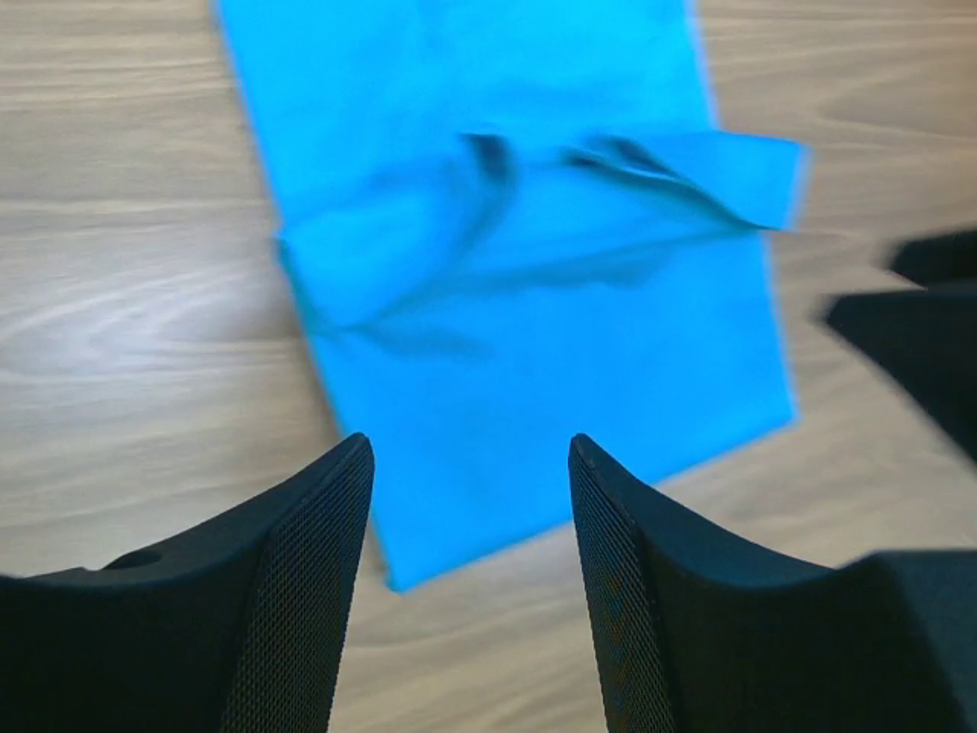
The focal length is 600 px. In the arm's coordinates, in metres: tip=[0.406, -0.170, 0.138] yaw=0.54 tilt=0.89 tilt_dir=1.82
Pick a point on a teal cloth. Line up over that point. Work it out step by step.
Teal cloth: at (524, 217)
Spot straight below the gripper: (389, 410)
Offset right in the image ≈ 0.052 m
Offset up in the image ≈ 0.079 m
Image right, in the arm's axes = (cos(yaw), sin(yaw)) = (cos(0.54), sin(0.54)) = (0.858, 0.514)
Image up, in the arm's axes = (-sin(yaw), cos(yaw)) = (-0.514, 0.858)
Move = offset right · image right + offset up · image up = 0.052 · (0.858, 0.514) + 0.079 · (-0.514, 0.858) = (0.004, 0.095) m
Target = tip + move = (0.406, -0.170) + (0.004, 0.095) = (0.410, -0.075) m
Distance to move = √(0.004² + 0.095²) = 0.095 m
Lined up before moving (within 0.02 m)? 0.095 ≥ 0.02, so no
